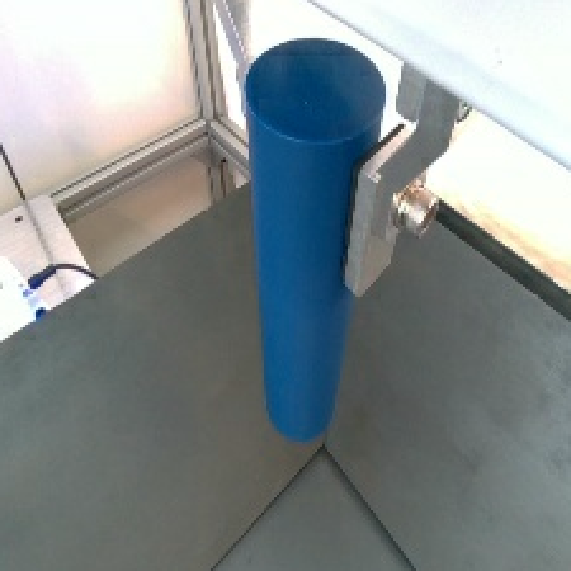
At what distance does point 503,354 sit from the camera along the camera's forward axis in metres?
0.315

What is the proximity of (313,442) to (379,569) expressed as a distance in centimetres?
10.3

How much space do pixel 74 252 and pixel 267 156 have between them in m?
0.519

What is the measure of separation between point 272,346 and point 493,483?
23.5 centimetres

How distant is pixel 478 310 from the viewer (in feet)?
1.084

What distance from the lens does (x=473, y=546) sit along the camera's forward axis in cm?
30.9

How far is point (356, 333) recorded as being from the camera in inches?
15.38

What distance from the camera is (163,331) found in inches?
12.81

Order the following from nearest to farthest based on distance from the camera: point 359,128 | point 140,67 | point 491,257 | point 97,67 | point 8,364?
1. point 359,128
2. point 8,364
3. point 491,257
4. point 97,67
5. point 140,67

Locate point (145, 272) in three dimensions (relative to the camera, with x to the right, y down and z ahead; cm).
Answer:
(-11.2, -0.7, 32.0)

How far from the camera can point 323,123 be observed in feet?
0.383

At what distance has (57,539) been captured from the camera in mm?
285

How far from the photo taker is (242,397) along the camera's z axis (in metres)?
0.356

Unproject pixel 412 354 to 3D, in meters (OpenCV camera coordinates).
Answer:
(0.115, 0.047, 0.357)

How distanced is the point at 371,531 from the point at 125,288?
10.63 inches

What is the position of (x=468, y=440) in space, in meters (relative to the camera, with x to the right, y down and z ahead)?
(0.151, 0.096, 0.322)

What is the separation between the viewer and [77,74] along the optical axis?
2.103 feet

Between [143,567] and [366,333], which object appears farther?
[366,333]

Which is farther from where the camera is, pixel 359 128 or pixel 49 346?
pixel 49 346

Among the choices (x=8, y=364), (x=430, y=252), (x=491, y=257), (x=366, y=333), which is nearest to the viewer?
(x=8, y=364)

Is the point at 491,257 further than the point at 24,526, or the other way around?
the point at 491,257

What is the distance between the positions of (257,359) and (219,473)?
0.268 feet

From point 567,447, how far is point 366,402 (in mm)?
159
